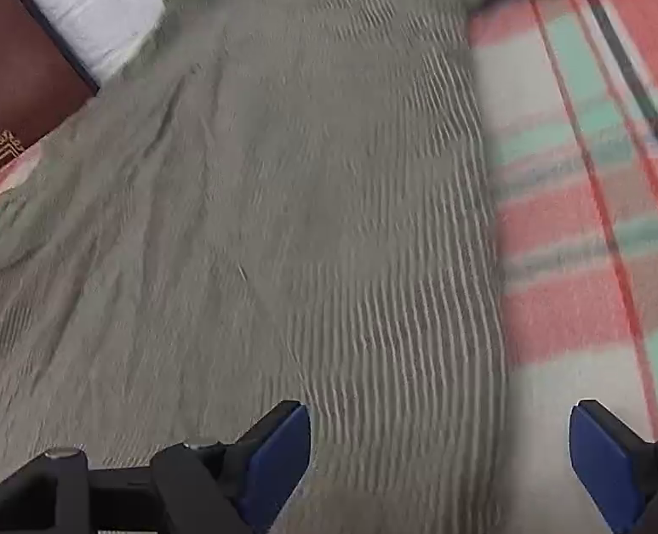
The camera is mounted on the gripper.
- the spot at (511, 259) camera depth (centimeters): 22.7
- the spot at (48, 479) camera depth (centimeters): 8.5
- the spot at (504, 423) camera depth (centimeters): 18.2
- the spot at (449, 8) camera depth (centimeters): 34.1
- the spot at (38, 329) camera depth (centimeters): 40.5
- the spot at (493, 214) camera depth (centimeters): 24.1
